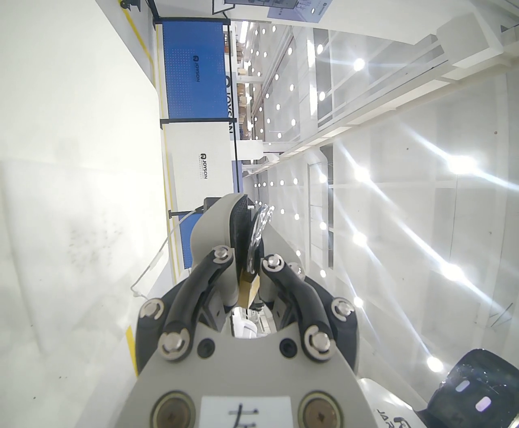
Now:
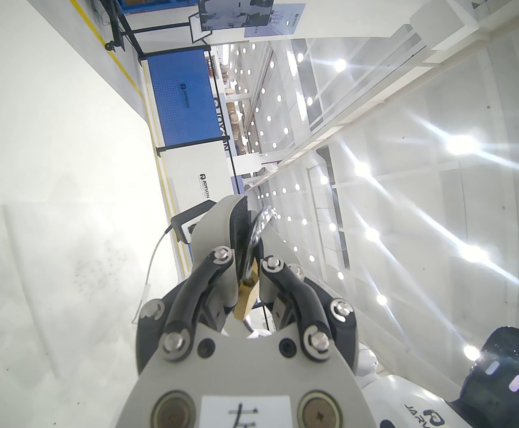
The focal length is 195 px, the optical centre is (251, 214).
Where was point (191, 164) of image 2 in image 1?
[193, 141]
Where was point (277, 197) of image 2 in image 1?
[273, 189]
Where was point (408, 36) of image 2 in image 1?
[432, 47]
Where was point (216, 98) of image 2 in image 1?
[228, 76]
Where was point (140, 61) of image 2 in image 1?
[154, 25]
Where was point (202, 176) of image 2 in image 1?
[203, 155]
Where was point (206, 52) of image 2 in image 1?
[224, 26]
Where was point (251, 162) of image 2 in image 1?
[254, 149]
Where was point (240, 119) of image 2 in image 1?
[248, 102]
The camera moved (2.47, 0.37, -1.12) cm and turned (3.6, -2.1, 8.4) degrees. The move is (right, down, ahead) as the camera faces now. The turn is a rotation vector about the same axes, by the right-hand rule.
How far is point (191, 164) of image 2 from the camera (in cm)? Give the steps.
Match in image 1: (193, 141)
Lens distortion: small
Without the rotation = (193, 141) rotated by (-3.6, 2.1, -8.4) degrees = (193, 164)
Disparity in x = 193 − 191 = 2 px, too small to triangulate
Depth by eye ≈ 321.8 cm
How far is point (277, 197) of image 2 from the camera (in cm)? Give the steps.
Match in image 1: (273, 189)
Lens distortion: small
Without the rotation = (273, 189) rotated by (-3.6, 2.1, -8.4) degrees = (277, 198)
Disparity in y = 198 − 197 = 1 px, too small to triangulate
Depth by eye ≈ 679.2 cm
